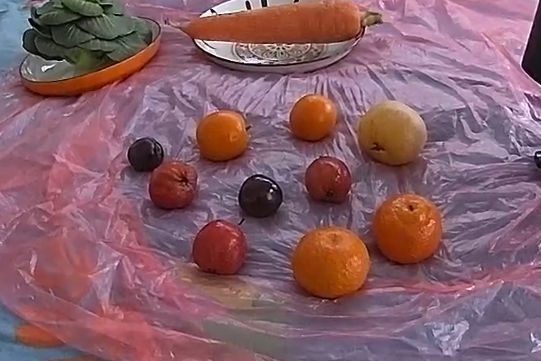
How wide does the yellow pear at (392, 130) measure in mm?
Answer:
54 millimetres
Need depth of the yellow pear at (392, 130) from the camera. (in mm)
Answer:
374 millimetres
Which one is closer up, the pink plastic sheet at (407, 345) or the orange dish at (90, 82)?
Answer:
The pink plastic sheet
